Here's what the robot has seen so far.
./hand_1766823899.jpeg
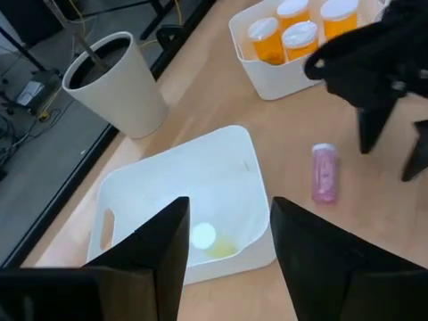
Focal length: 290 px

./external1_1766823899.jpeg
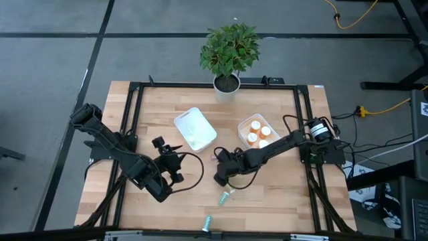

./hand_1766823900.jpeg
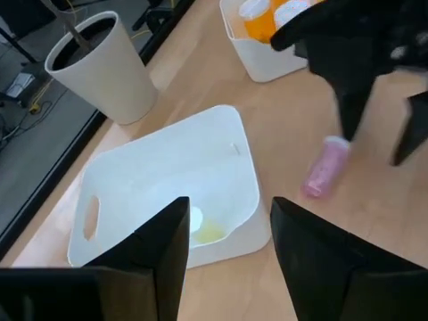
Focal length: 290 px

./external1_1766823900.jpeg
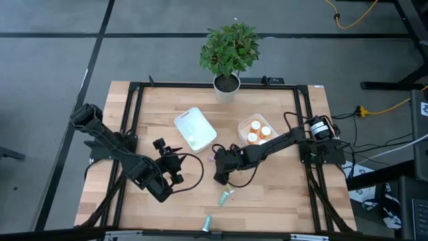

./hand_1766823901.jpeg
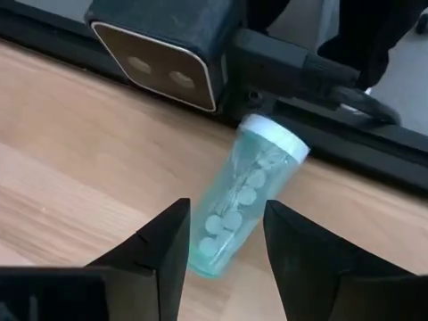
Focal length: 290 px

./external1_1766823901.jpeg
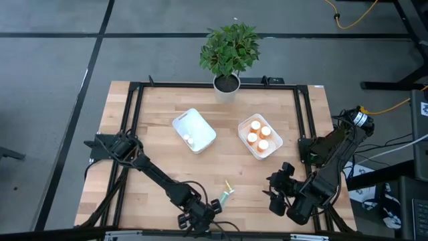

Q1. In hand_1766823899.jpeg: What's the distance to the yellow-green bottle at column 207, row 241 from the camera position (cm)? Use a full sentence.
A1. The yellow-green bottle at column 207, row 241 appears at a camera distance of 26.7 cm.

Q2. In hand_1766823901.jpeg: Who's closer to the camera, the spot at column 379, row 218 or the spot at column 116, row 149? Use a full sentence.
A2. Comparing the spot at column 379, row 218 and the spot at column 116, row 149, the smaller distance from the camera belongs to the spot at column 379, row 218.

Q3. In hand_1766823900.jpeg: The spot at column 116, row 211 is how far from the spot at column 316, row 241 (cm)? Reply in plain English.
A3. Straight-line distance, the spot at column 316, row 241 to the spot at column 116, row 211: 33.1 cm.

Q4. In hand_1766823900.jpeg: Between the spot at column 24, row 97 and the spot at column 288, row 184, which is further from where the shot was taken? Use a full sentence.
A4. Comparing the spot at column 24, row 97 and the spot at column 288, row 184, the more distant object is the spot at column 24, row 97.

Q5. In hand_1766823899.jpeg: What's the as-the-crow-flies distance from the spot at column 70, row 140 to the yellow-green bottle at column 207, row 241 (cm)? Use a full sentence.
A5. The yellow-green bottle at column 207, row 241 lies at a distance from the spot at column 70, row 140 of about 242.6 cm.

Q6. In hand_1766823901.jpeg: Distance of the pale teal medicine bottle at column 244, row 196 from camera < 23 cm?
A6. yep

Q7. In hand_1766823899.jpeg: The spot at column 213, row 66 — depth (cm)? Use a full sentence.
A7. The camera is separated from the spot at column 213, row 66 by 55.4 cm.

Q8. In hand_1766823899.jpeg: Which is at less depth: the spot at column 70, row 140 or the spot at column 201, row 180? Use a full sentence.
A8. Measured from the camera, the closer of the spot at column 70, row 140 and the spot at column 201, row 180 is the spot at column 201, row 180.

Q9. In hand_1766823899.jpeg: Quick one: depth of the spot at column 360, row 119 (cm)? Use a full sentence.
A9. In camera coordinates, the spot at column 360, row 119 has a depth of 29.7 cm.

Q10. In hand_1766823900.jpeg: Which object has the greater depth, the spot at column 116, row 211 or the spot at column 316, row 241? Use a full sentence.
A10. Depth comparison of the spot at column 116, row 211 and the spot at column 316, row 241: the farther is the spot at column 116, row 211.

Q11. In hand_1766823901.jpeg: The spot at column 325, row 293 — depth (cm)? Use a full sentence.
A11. The spot at column 325, row 293 lies at roughly 6.4 cm from the camera.

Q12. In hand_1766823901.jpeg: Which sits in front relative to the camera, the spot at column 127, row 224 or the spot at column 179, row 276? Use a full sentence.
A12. Of the two, the spot at column 127, row 224 and the spot at column 179, row 276, the one nearest the camera is the spot at column 179, row 276.

